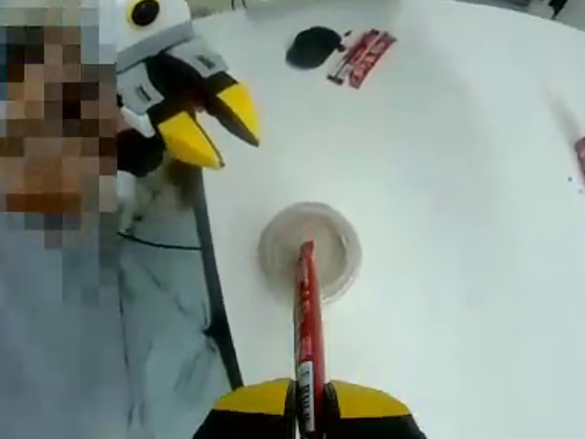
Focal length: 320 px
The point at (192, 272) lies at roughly 494 mm from the camera.
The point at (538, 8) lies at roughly 1451 mm from the camera.
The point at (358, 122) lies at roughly 430 mm from the camera.
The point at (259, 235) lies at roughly 383 mm from the camera.
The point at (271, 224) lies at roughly 376 mm from the camera.
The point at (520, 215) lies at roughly 388 mm from the camera.
